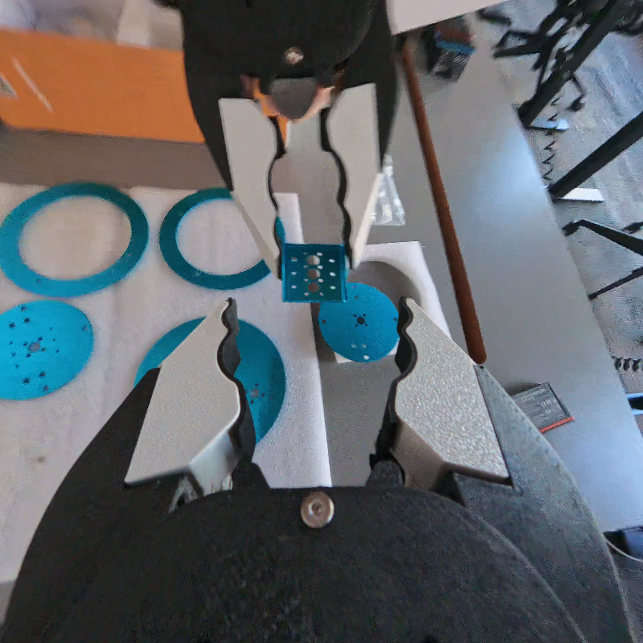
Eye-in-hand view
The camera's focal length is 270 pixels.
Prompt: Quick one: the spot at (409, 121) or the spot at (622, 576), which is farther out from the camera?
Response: That would be the spot at (622, 576).

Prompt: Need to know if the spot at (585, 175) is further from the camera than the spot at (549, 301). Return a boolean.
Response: true

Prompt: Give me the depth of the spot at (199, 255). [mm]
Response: Close to 261 mm.

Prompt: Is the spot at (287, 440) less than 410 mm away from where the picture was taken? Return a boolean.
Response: true

